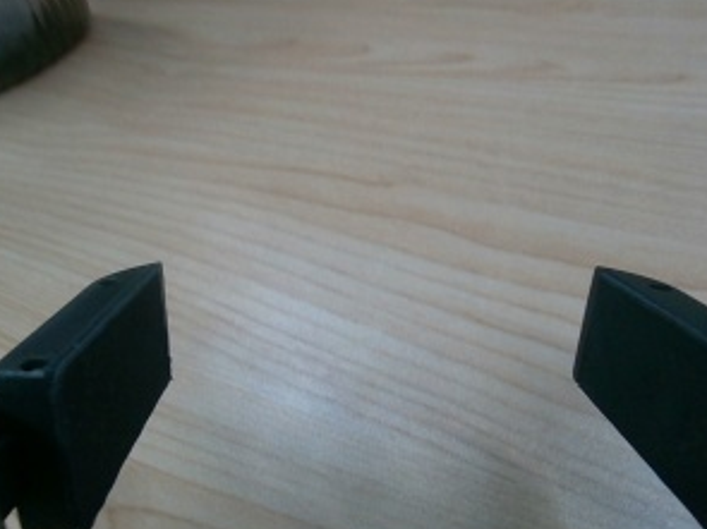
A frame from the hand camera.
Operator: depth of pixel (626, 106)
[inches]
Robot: about 8.0 in
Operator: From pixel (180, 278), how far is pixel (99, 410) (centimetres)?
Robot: about 9.7 cm
